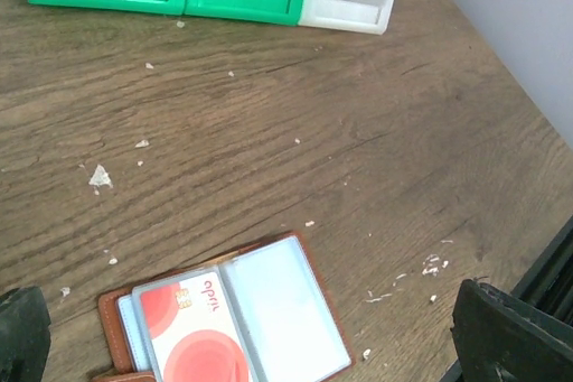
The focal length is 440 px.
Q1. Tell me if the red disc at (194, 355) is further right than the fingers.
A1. No.

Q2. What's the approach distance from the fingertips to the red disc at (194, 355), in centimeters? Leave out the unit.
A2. 11.5

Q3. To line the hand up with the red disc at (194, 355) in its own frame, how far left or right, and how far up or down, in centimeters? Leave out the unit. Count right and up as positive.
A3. -3.3, -15.0

